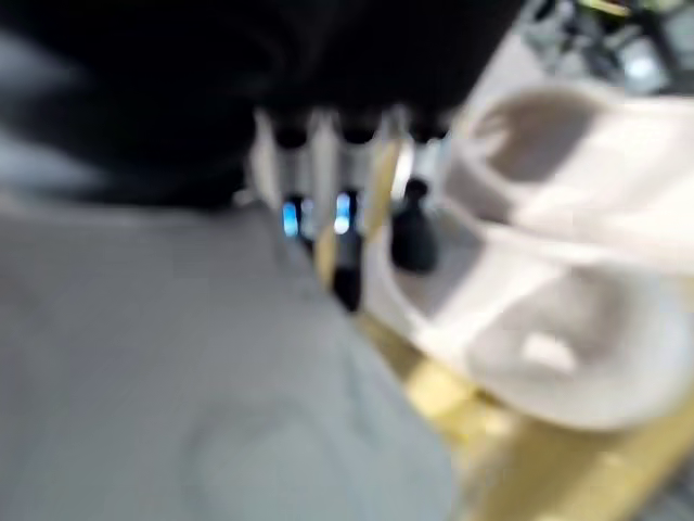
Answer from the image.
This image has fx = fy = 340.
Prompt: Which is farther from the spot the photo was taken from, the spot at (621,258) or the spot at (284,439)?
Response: the spot at (621,258)

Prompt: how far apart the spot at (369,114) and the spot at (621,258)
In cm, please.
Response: 15.0 cm

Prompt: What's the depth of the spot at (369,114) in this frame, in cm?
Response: 7.6 cm

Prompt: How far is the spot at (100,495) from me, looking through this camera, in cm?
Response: 5.0 cm

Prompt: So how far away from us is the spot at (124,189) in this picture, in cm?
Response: 6.5 cm

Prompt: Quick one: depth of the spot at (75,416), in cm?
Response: 5.4 cm

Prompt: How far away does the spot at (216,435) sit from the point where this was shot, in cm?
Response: 6.2 cm

